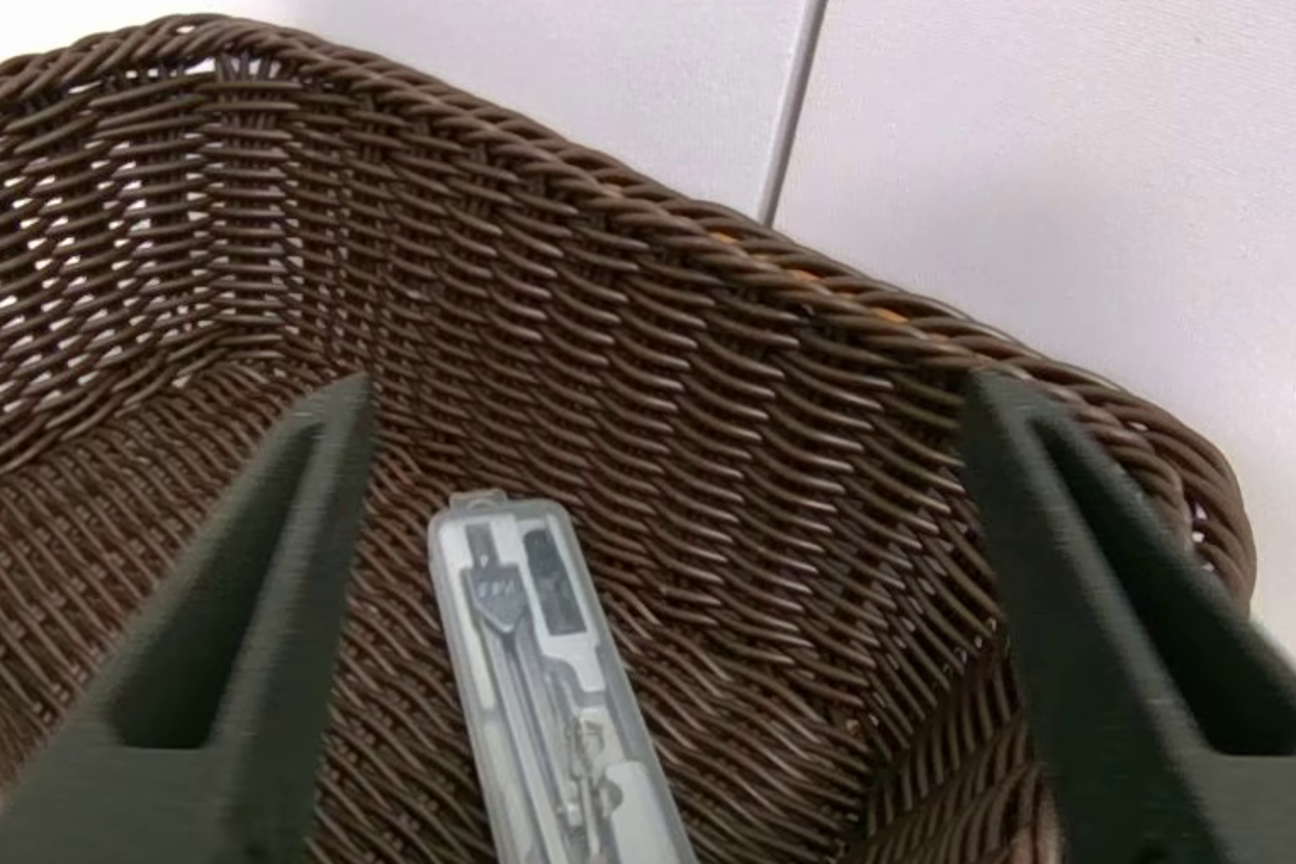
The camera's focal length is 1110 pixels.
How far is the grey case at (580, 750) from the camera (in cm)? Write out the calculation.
True size ≈ 3.6 cm
Edge pixels: (478, 775), (649, 735)
Apparent size = √((649 − 478)² + (775 − 735)²) = 176 px
Depth = focal length × true size / apparent size = 1110 × 3.6 / 176 = 22.7 cm
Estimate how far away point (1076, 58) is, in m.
0.191
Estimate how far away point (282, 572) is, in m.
0.093
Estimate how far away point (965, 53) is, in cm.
20.3
